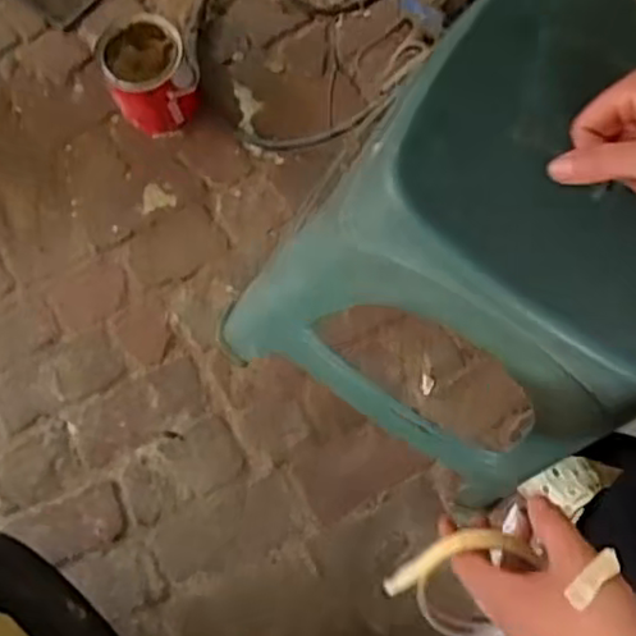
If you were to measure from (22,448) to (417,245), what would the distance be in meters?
1.139

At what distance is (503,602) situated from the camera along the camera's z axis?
473 millimetres

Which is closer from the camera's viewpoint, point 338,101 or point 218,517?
point 218,517

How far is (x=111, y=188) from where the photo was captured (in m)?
1.542

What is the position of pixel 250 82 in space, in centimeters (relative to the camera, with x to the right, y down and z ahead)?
(-13.0, -45.1, 160.3)

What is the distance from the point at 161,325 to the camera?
149.3cm

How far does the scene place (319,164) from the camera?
1.545 m

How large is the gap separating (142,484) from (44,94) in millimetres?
767

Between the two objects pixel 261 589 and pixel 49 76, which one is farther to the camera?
pixel 49 76

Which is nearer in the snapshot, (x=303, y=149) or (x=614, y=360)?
(x=614, y=360)

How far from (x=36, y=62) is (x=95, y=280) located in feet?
1.438

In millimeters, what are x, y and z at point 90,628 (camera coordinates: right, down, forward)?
(-254, 347, 935)

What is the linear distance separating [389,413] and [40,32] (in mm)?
1280

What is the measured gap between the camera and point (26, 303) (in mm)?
1503

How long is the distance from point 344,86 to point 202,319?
1.772 feet

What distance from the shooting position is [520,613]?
1.525ft

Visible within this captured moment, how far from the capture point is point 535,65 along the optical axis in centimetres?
53.7

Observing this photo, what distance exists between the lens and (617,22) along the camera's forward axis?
0.553 m

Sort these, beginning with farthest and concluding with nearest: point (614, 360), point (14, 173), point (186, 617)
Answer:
1. point (14, 173)
2. point (186, 617)
3. point (614, 360)

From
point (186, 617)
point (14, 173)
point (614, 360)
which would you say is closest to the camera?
point (614, 360)

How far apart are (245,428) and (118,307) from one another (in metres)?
0.313

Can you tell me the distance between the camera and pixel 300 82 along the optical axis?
1.603 meters

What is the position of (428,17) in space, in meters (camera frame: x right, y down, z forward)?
(0.196, -0.535, 1.477)
